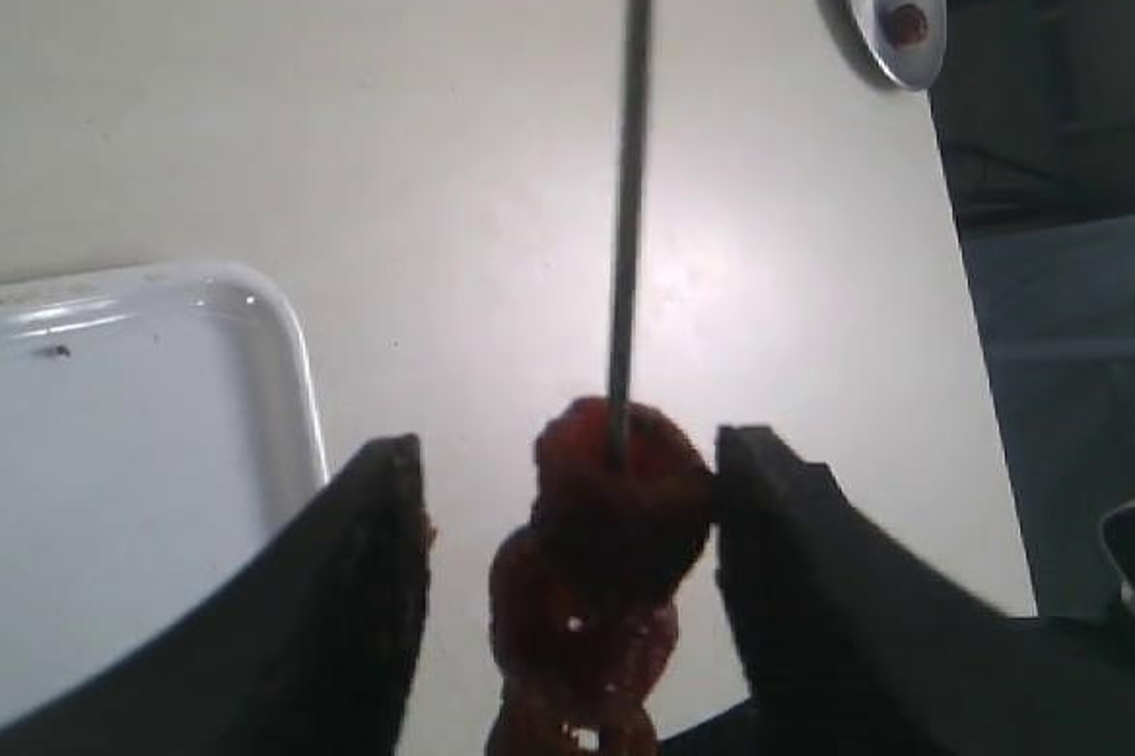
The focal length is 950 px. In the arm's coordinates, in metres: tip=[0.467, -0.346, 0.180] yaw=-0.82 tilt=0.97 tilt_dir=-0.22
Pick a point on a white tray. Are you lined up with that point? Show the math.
White tray: at (127, 430)
Spot straight below the gripper: (568, 500)
Offset right in the picture ≈ 0.040 m (measured in the arm's xy plane; from this camera angle, the point appears left of the landing spot)
Offset up in the picture ≈ -0.001 m
Picture right, in the arm's axes = (cos(yaw), sin(yaw)) = (cos(-0.82), sin(-0.82)) = (0.682, -0.731)
Picture up, in the arm's axes = (-sin(yaw), cos(yaw)) = (0.731, 0.682)
Move = offset right × picture right + offset up × picture up = 0.040 × (0.682, -0.731) + (-0.001) × (0.731, 0.682) = (0.027, -0.030) m
New position = tip + move = (0.467, -0.346) + (0.027, -0.030) = (0.494, -0.376) m
Distance to move = √(0.027² + (-0.030)²) = 0.040 m
Lined up (within 0.02 m)? 0.040 ≥ 0.02, so no
